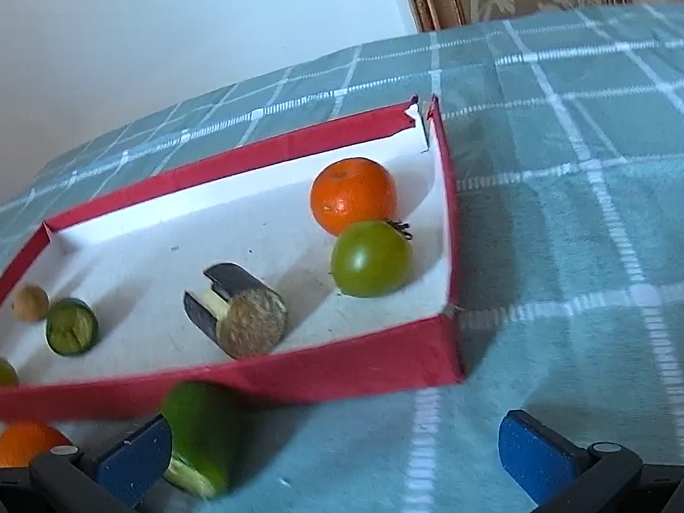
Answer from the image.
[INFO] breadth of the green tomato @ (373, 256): 0.033 metres
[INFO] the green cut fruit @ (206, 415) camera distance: 0.166 metres
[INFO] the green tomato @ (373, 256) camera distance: 0.203 metres
